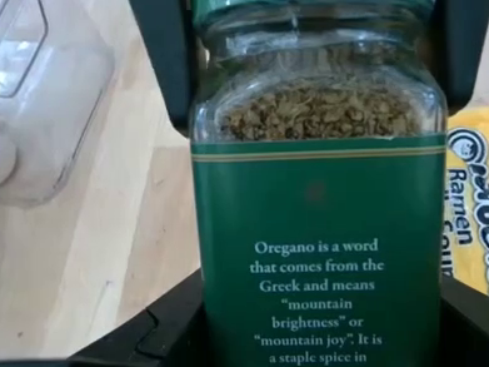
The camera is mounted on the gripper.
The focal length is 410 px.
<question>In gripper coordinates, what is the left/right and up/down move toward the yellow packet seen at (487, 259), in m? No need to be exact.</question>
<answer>right 0.09 metres, down 0.03 metres</answer>
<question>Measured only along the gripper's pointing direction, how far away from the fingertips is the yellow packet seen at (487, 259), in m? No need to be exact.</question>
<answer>0.06 metres</answer>
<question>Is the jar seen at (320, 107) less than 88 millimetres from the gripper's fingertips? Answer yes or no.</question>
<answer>yes</answer>
